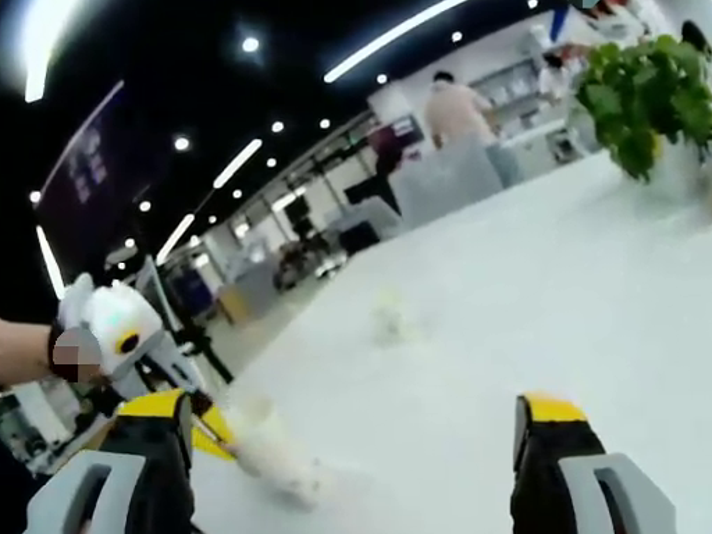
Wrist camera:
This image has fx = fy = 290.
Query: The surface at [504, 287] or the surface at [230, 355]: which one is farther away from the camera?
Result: My answer is the surface at [230, 355].
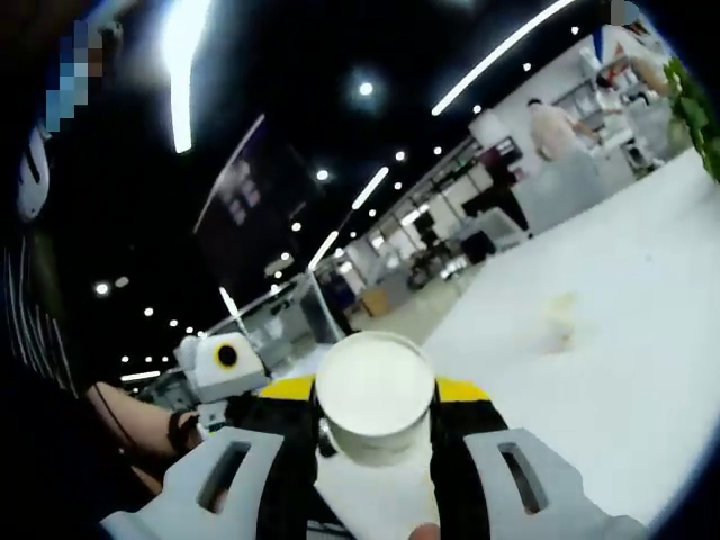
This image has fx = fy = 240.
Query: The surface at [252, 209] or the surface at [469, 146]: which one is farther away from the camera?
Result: My answer is the surface at [469, 146].
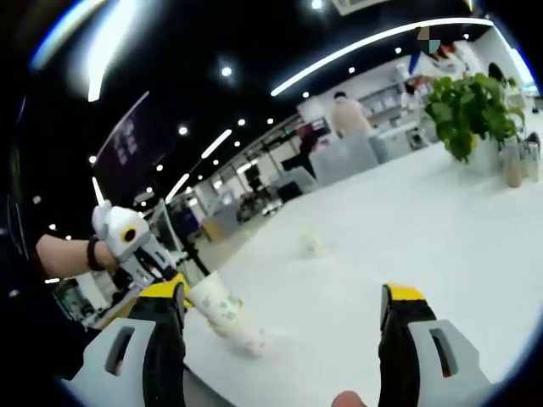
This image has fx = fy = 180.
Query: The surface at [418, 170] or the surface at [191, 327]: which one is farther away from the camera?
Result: My answer is the surface at [418, 170].
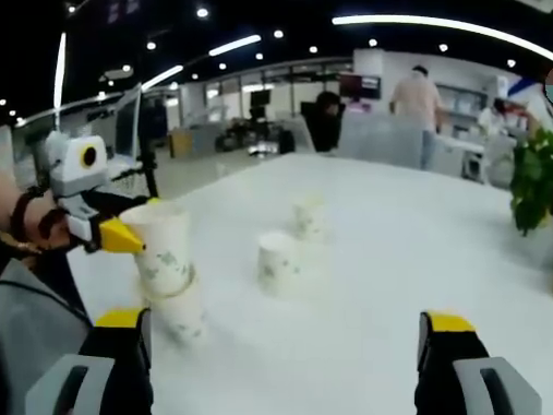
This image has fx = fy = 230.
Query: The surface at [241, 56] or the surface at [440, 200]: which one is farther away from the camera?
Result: My answer is the surface at [241, 56].
